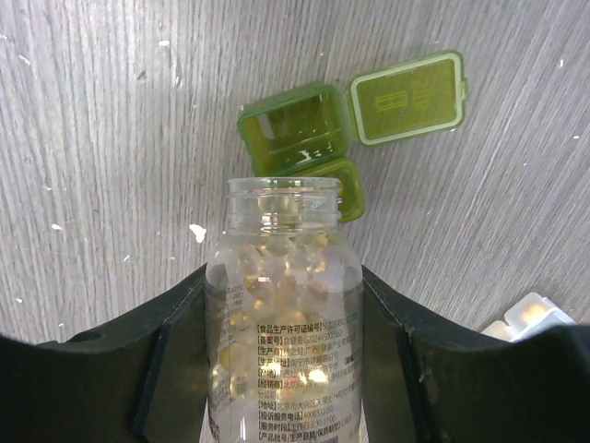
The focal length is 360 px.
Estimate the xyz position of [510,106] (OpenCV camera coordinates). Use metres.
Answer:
(0.104, -0.056, 0.169)

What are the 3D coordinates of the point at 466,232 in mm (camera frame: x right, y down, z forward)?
(99, 4, 203)

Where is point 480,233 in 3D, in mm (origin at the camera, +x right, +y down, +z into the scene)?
(109, 5, 205)

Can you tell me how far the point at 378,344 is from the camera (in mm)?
95

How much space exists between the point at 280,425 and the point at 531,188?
0.597 ft

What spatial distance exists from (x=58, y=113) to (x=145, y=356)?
0.377ft

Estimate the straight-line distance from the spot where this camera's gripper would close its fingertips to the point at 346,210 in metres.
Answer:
0.036

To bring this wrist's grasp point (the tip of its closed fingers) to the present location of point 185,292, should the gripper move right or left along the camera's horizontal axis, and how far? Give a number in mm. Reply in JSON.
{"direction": "left", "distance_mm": 29}

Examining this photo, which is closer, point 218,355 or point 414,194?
point 218,355

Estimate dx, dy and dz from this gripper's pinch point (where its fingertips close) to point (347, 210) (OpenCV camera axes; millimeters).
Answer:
(27, -24, 6)

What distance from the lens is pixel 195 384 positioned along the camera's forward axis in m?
0.106

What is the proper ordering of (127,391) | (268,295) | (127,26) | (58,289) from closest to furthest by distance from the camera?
(127,391) → (268,295) → (127,26) → (58,289)

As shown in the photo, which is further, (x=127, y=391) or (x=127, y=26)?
(x=127, y=26)

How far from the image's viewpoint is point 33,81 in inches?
5.22

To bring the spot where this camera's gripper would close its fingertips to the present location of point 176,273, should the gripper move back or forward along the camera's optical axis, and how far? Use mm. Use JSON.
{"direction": "forward", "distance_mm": 36}

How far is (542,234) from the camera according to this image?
0.702ft

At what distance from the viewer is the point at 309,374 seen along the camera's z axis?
3.84 inches

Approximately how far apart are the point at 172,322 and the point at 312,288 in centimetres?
3.7

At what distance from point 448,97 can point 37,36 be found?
0.487ft

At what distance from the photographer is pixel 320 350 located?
99 millimetres

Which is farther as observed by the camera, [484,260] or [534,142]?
[484,260]

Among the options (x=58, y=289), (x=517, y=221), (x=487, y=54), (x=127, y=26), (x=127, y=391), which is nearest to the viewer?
(x=127, y=391)

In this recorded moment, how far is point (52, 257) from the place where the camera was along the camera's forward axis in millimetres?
170

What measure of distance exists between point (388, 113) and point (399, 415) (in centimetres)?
10.4

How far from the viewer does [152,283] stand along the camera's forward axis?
0.186 metres

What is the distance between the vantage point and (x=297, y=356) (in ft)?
0.317
